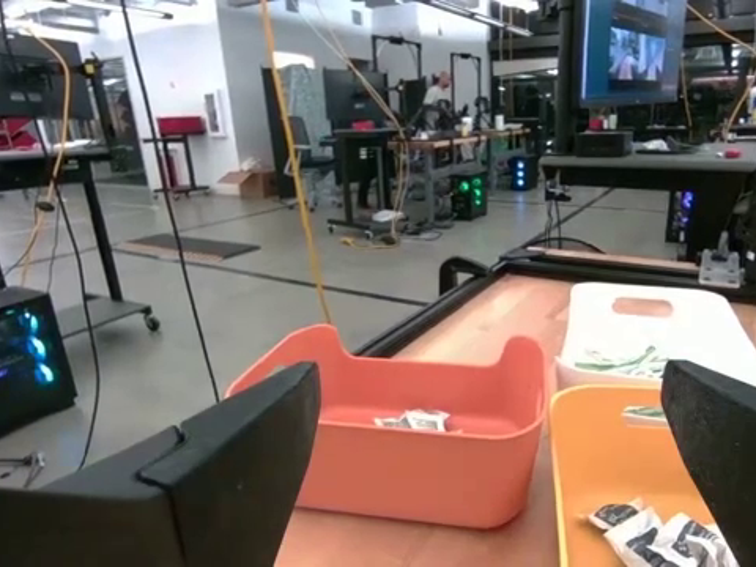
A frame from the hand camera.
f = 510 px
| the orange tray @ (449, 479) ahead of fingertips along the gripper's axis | 14 cm |
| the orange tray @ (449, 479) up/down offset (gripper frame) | 15 cm down |
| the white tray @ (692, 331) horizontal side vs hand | Right |
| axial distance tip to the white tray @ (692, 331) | 31 cm |
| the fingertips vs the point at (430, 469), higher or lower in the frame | Higher |
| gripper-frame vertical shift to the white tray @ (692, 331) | 13 cm down |
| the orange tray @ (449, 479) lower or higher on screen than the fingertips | Lower |
